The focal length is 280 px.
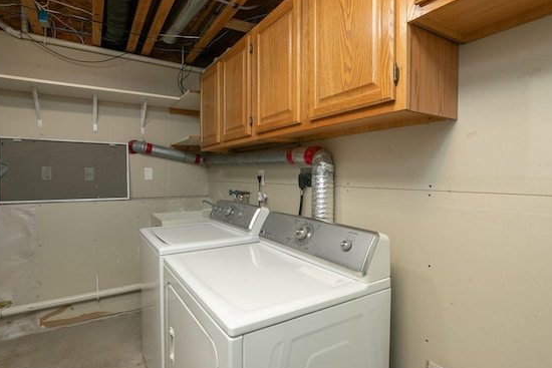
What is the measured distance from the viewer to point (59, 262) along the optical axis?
237 centimetres

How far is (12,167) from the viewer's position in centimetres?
217

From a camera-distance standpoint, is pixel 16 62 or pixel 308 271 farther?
pixel 16 62

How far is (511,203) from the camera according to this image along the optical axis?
96 cm

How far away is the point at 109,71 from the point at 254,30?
67.4 inches

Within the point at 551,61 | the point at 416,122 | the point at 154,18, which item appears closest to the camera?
the point at 551,61

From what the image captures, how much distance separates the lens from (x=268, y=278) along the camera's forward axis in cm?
107

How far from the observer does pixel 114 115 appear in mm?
2598

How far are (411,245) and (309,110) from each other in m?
0.73

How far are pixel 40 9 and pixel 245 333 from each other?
2.65 meters

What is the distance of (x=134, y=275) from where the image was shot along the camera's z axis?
105 inches

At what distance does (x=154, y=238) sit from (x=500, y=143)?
5.38ft

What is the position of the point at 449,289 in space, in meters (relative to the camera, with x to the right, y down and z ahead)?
(0.66, 0.41, 1.12)

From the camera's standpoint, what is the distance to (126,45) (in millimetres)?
2462

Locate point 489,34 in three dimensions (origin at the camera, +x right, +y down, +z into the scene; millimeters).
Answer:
(728, -513, 1018)

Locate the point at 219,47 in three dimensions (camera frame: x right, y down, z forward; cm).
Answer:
(-55, -131, 269)

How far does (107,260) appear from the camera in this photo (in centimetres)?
256

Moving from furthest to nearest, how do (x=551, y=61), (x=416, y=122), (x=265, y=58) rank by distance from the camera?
(x=265, y=58), (x=416, y=122), (x=551, y=61)

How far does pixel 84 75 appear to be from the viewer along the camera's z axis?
245cm

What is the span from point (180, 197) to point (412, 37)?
2594 mm

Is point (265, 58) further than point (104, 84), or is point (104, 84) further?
point (104, 84)

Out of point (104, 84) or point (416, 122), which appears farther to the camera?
point (104, 84)

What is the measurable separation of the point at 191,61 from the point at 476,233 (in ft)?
9.01
